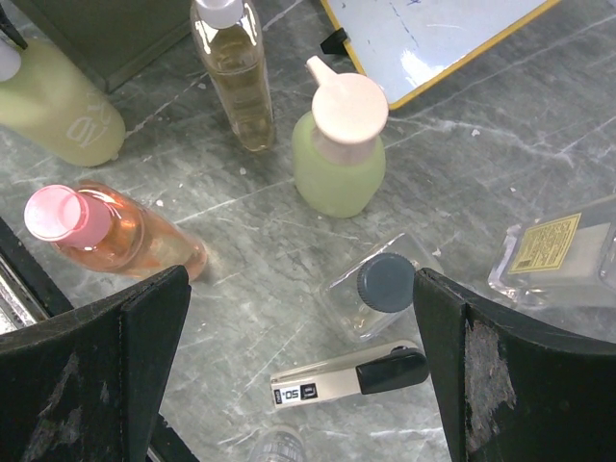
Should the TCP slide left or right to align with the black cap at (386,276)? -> Pretty sure it's right.
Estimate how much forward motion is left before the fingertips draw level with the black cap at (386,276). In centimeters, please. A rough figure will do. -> Something like 4 centimeters.
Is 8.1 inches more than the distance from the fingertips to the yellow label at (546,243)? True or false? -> False.
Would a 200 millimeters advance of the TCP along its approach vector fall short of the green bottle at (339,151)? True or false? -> False.
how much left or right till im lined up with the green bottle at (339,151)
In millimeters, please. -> 18 millimeters to the right or so.
